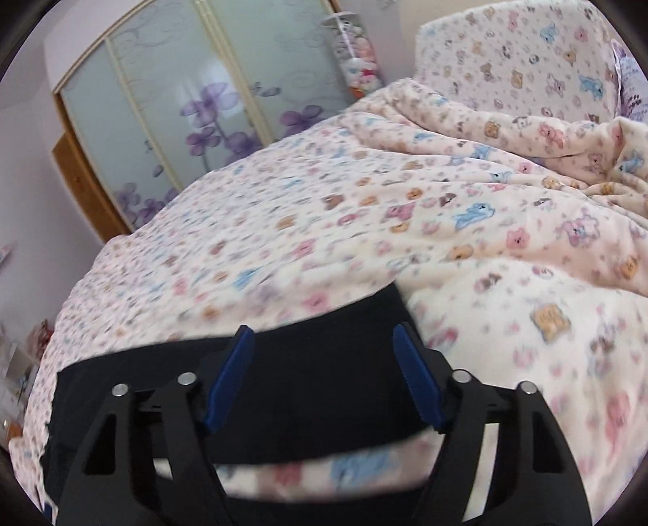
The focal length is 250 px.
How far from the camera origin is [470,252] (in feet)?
0.657

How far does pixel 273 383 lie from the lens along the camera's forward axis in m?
0.189

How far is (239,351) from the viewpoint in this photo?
0.098 meters

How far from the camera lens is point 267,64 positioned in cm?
138.0

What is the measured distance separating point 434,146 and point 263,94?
170.5 centimetres

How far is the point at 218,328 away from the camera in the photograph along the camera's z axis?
27.3cm

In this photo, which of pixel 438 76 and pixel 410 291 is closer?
pixel 410 291

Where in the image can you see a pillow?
[519, 61]

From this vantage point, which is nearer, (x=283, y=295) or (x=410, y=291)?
(x=410, y=291)

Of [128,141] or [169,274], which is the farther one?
[128,141]

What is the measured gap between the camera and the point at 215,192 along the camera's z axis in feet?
2.355

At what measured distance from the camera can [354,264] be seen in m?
0.259

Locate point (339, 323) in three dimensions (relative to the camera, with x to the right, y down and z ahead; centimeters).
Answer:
(1.4, 5.1, 21.0)

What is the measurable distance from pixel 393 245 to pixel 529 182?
0.597 ft

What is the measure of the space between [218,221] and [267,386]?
0.430 m

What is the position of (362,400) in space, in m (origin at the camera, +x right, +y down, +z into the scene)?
(0.028, 0.098, 0.158)

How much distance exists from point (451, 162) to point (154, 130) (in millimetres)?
2154

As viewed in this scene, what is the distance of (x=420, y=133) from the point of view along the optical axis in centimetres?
42.8
